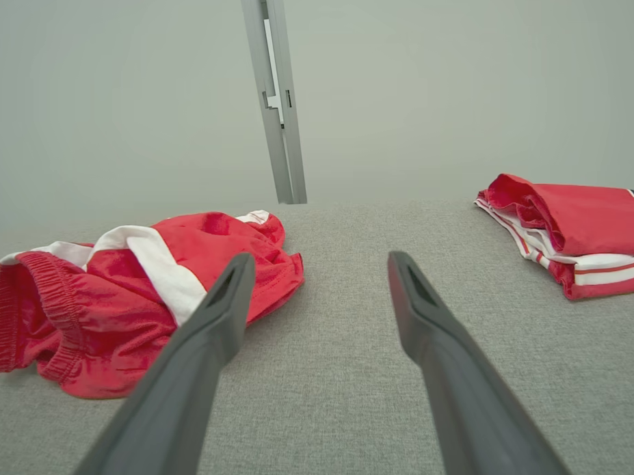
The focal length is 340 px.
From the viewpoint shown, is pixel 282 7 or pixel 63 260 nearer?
pixel 63 260

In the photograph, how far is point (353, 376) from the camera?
234 mm

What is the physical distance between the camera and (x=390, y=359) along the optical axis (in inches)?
9.53

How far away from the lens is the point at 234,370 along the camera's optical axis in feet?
0.808

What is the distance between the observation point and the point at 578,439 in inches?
7.35

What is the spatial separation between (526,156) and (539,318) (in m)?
0.591

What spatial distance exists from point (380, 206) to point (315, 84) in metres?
0.374

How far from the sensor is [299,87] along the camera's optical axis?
709mm

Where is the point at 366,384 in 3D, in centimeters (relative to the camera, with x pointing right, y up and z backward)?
(3.4, -9.9, -22.8)

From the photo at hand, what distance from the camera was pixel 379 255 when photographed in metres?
0.352

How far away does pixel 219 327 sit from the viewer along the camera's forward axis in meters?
0.080

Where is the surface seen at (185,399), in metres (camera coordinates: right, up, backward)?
(-0.025, -0.030, -0.062)

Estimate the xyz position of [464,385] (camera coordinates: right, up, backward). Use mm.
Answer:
(28, -29, -66)

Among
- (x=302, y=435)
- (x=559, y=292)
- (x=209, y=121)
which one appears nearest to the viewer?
(x=302, y=435)

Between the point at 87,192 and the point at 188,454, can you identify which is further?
the point at 87,192

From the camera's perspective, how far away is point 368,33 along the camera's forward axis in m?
0.646

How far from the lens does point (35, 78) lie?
76.3cm

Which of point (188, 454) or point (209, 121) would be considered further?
point (209, 121)

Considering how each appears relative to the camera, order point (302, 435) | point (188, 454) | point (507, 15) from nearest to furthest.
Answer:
point (188, 454)
point (302, 435)
point (507, 15)

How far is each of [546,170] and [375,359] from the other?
2.335 feet

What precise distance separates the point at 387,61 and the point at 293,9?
0.207 meters

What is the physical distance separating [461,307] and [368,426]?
0.420 ft

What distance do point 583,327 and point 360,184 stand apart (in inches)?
23.20
